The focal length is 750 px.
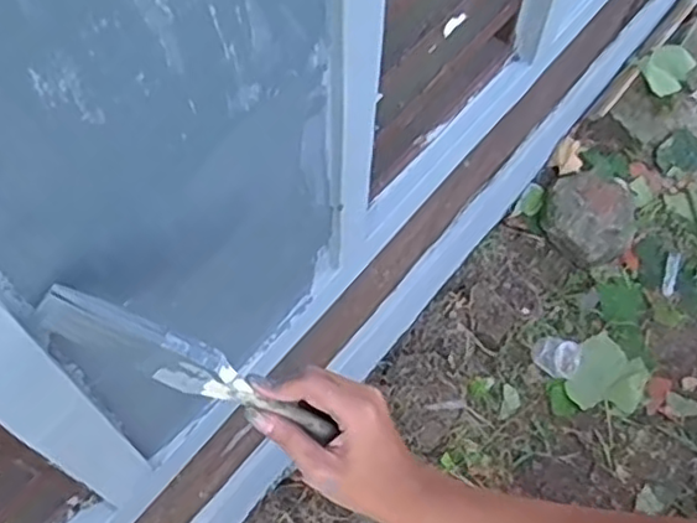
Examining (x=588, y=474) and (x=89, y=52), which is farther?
(x=588, y=474)

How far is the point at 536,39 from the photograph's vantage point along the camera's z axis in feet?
3.344

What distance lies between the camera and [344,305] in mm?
1112

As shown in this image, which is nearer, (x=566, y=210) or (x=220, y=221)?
(x=220, y=221)

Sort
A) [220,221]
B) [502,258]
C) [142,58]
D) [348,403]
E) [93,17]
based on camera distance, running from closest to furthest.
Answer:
[93,17], [142,58], [348,403], [220,221], [502,258]

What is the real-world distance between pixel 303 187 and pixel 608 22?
3.362 feet

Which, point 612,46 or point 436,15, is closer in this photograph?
point 436,15

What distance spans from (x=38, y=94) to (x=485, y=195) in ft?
4.326

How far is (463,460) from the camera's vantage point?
1.449m

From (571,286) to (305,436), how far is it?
1.217 meters

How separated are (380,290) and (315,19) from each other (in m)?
0.651

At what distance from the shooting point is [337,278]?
0.885 m

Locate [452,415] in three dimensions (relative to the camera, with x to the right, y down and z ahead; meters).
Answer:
(0.199, 0.295, 1.433)

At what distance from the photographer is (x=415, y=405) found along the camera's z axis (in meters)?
1.425

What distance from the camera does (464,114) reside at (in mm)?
1017

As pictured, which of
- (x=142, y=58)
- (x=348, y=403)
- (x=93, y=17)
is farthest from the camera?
(x=348, y=403)

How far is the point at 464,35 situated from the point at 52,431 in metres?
0.625

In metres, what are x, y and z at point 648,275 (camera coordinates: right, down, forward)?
(0.657, 0.031, 1.640)

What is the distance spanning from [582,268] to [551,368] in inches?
9.24

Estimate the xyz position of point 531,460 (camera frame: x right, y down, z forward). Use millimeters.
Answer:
(360, 390, 1470)

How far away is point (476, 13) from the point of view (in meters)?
0.865

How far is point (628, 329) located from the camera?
159.4 centimetres

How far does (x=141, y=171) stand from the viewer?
0.473 metres
